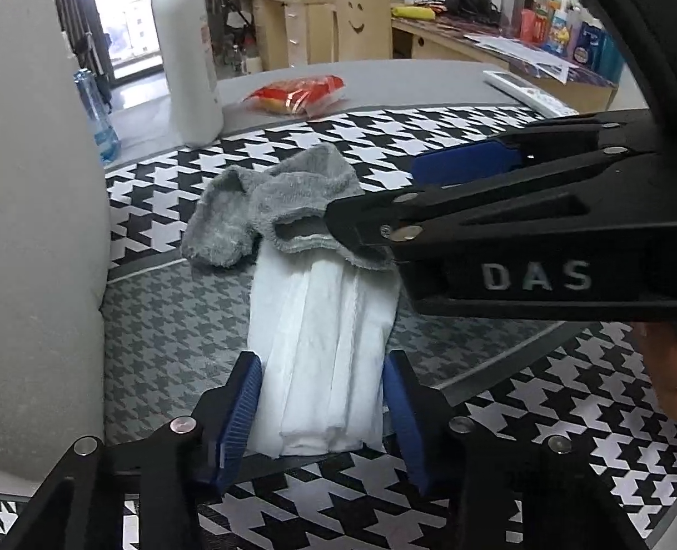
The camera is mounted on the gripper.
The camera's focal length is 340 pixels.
I need to know: is the grey sock located at column 263, row 207 over 30 cm from the camera?
=> No
the depth at the folded white cloth located at column 324, row 357?
=> Roughly 11.7 cm.
So how far away from us is the houndstooth mat located at column 374, row 524 in this picture?
=> It's roughly 9.5 cm from the lens.
i need the depth for the surface at column 372, row 218
=> The depth is 11.6 cm.
